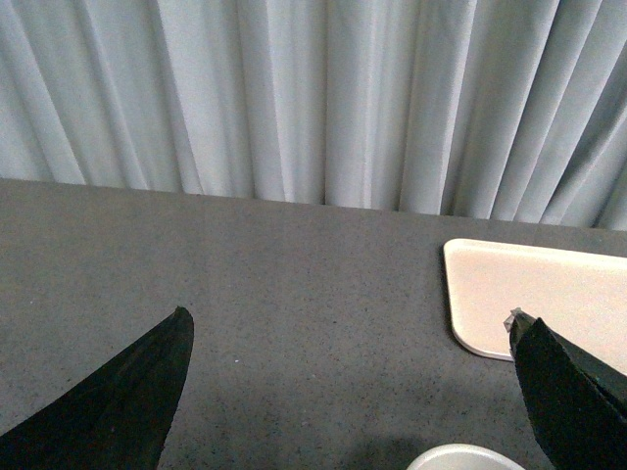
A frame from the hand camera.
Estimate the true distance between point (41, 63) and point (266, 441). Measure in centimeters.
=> about 67.3 cm
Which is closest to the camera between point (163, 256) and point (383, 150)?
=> point (163, 256)
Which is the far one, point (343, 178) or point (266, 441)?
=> point (343, 178)
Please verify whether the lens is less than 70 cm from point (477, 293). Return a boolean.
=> true
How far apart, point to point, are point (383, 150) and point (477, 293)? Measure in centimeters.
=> about 28.9 cm
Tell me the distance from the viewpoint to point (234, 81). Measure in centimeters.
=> about 62.1 cm
